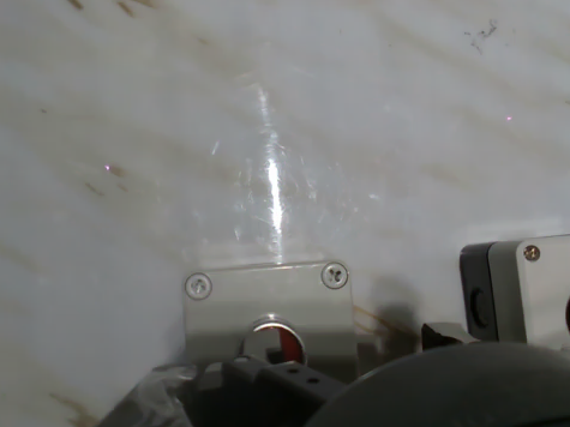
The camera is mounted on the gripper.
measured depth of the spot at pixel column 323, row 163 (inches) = 12.9
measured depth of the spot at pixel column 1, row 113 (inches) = 12.3
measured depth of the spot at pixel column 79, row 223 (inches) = 12.2
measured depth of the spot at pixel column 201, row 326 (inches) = 9.0
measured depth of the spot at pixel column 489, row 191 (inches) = 13.2
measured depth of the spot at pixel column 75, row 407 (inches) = 11.8
